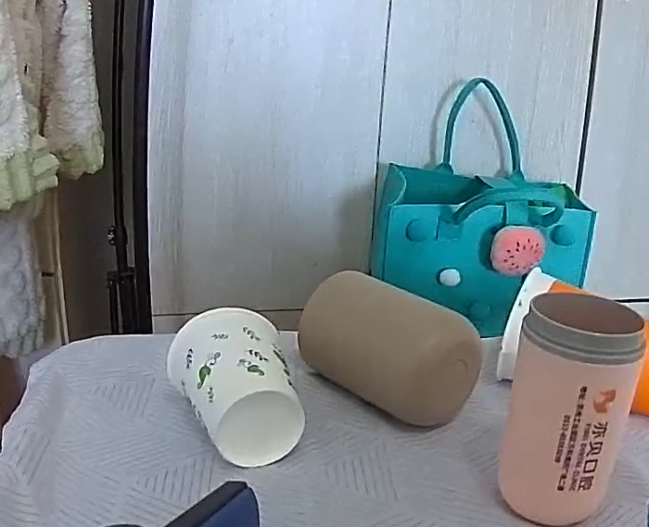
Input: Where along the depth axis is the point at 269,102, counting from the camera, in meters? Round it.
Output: 0.99 m.
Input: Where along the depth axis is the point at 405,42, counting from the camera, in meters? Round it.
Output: 1.00 m.
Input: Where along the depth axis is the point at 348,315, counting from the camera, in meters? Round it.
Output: 0.44 m.
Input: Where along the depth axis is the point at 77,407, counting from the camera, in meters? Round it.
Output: 0.42 m.
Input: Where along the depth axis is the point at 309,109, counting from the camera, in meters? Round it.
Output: 1.01 m.
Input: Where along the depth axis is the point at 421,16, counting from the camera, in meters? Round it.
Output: 0.99 m.
